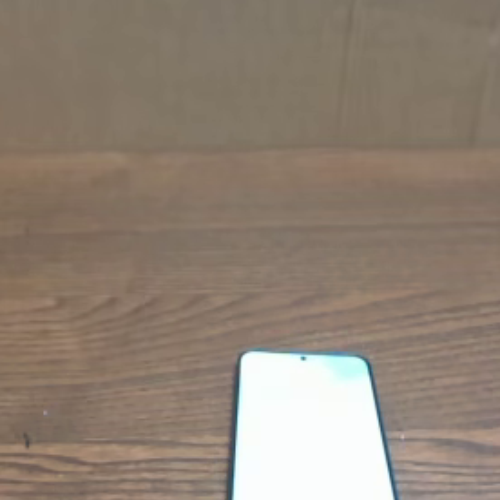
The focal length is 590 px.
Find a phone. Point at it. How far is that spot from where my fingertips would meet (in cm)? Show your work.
Where the fingertips would meet: pixel (199, 430), depth ≈ 9.5 cm
Phone: pixel (314, 482), depth ≈ 26.9 cm
Ahead = object depth - fingertip depth = 26.9 - 9.5 = 17.4 cm
Right of the fingertips ≈ 5.1 cm
Down from the fingertips ≈ 8.6 cm
Straight-line distance = sqrt(ahead^2 + right^2 + down^2) = sqrt(17.4^2 + 5.1^2 + 8.6^2) = 20.1 cm
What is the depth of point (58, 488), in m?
0.275
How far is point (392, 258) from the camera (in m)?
0.441
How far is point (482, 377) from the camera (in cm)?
33.5
